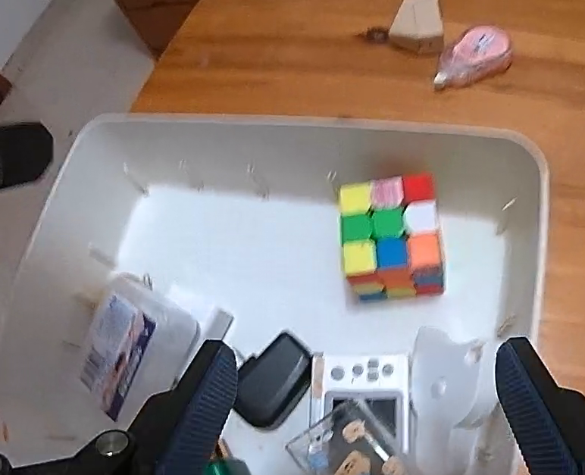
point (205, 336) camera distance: 29.2 centimeters
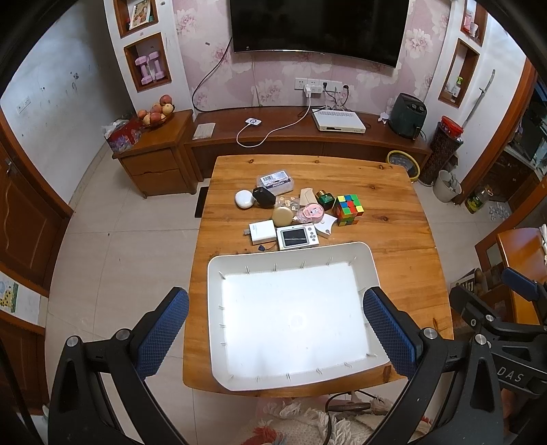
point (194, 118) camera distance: 133.1 centimeters
